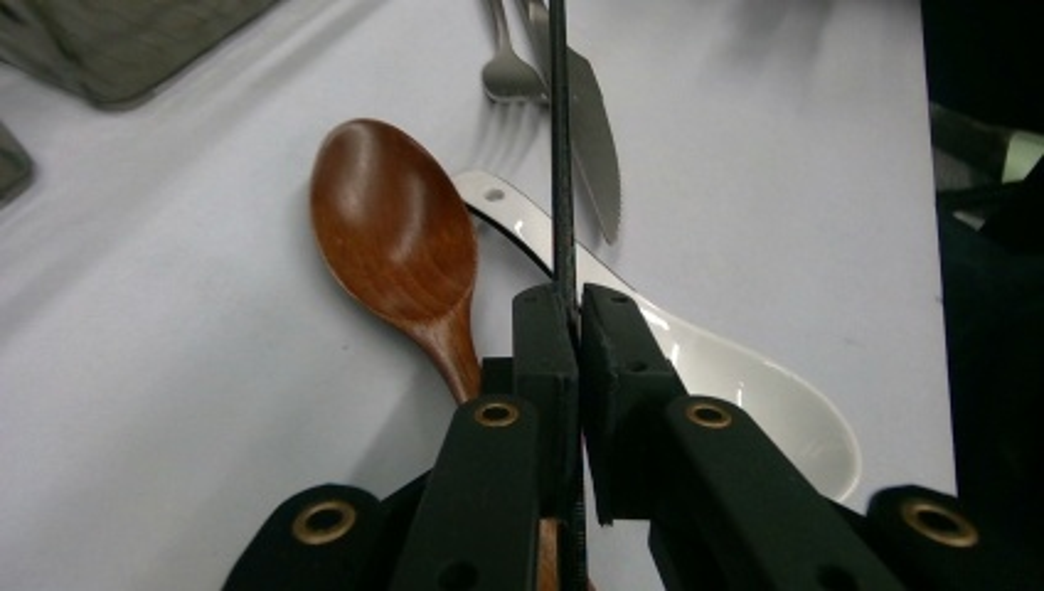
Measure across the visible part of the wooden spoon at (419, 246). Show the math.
Real size ~ 4.2 cm
Edges: (361, 305), (464, 202)
Apparent size = sqrt((464 - 361)**2 + (305 - 202)**2) = 146 px
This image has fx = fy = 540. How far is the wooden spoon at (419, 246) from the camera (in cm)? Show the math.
Depth = focal length * real size / apparent size = 540 * 4.2 / 146 = 15.5 cm
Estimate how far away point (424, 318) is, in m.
0.135
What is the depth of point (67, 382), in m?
0.124
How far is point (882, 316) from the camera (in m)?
0.176
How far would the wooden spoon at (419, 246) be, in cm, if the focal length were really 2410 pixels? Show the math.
Depth = focal length * real size / apparent size = 2410 * 4.2 / 146 = 69.3 cm
